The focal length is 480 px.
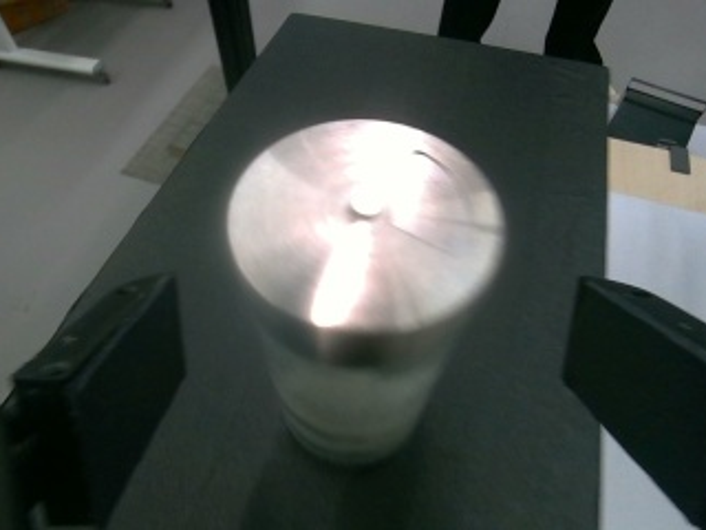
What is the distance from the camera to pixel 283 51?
0.874ft

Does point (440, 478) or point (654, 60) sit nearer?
point (440, 478)

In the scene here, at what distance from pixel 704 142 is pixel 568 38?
0.511 m

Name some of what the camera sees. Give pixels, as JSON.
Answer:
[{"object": "jar", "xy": [360, 299]}]

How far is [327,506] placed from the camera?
0.458ft

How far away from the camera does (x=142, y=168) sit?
1.310 meters

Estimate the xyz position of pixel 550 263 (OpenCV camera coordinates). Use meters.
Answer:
(0.077, 0.000, 0.192)

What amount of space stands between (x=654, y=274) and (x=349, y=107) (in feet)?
1.215

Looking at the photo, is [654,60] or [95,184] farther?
[654,60]

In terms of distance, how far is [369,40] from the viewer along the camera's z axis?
27.7 centimetres

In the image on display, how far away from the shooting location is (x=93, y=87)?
151.1 centimetres

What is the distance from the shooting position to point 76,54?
1.613 m

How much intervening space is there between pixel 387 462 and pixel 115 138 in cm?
149.5

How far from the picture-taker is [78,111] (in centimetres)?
144.2

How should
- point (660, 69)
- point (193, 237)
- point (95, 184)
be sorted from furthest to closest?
point (660, 69), point (95, 184), point (193, 237)

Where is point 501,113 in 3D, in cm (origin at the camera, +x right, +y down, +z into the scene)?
(7.4, -7.6, 24.5)

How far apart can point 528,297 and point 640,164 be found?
18.30 inches

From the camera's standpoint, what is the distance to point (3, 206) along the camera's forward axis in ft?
3.977
